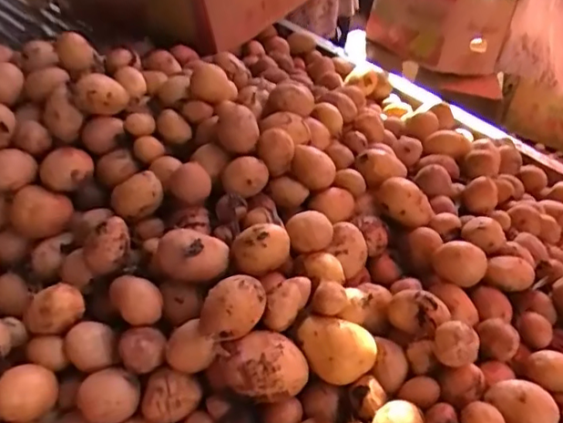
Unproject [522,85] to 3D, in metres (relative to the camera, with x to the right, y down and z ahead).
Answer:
(0.897, -0.470, 2.127)

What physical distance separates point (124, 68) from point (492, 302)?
1.523 ft

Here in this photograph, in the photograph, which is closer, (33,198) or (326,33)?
(33,198)

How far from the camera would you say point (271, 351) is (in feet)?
1.422

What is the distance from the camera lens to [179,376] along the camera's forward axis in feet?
1.507

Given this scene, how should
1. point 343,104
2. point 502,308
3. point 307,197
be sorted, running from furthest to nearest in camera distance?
point 343,104 > point 307,197 > point 502,308

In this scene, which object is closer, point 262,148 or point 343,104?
point 262,148

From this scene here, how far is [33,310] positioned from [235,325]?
0.176m

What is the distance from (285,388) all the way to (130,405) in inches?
4.93

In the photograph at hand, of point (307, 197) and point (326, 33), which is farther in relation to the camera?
point (326, 33)

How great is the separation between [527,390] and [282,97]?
39.1cm

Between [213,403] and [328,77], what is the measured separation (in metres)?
0.588

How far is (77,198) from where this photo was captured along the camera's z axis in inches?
23.12

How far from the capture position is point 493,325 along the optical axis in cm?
50.0

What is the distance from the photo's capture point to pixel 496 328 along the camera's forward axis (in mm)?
497

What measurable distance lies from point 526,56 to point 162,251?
1734 millimetres

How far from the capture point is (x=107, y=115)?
58.8 centimetres

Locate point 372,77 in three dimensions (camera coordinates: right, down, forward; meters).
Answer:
(0.140, -0.207, 0.885)

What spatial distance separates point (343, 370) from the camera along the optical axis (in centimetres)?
44.8

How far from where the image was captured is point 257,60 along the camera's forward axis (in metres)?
0.903

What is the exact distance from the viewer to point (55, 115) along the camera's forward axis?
576 millimetres

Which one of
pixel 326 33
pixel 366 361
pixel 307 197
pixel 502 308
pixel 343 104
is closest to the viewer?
pixel 366 361

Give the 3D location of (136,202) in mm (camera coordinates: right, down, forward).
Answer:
(-134, -8, 527)
